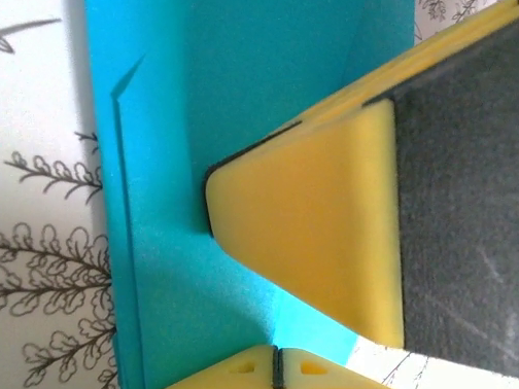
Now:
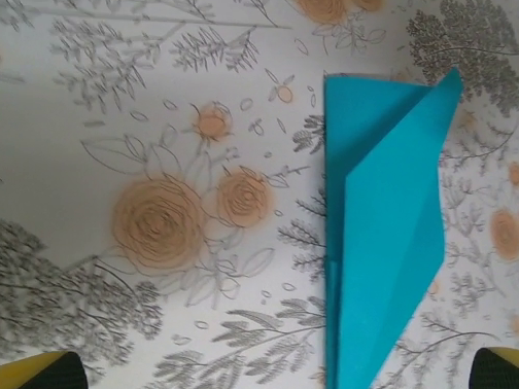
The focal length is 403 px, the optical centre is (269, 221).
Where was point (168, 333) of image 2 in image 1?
out of view
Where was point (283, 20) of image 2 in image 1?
out of view
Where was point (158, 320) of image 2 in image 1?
out of view
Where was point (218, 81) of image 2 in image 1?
out of view
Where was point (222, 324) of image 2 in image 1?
out of view
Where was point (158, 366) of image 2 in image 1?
out of view
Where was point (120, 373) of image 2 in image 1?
out of view
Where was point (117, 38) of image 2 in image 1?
out of view
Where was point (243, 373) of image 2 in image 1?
out of view
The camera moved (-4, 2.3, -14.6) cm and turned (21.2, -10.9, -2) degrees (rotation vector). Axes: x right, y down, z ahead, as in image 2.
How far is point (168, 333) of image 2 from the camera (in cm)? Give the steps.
Same point in image 1: out of view, so can't triangulate
Depth ~ 16.5 cm
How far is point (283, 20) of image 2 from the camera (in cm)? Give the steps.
Same point in image 1: out of view, so can't triangulate
Depth ~ 22.3 cm
